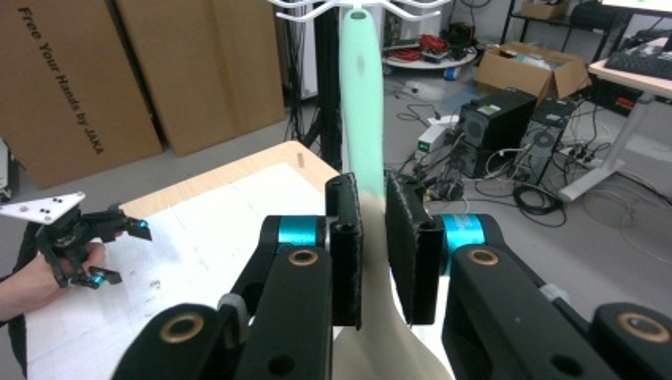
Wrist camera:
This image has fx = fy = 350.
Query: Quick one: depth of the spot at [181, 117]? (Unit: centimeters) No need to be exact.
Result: roughly 193 cm
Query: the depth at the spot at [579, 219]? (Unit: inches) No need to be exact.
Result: roughly 60 in
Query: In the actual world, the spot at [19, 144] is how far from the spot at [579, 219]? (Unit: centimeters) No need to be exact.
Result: roughly 264 cm
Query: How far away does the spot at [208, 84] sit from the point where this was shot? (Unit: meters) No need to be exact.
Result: roughly 1.92 m
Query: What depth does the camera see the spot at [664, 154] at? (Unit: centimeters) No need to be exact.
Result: roughly 187 cm
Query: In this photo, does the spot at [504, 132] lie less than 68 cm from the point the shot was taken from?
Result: nope
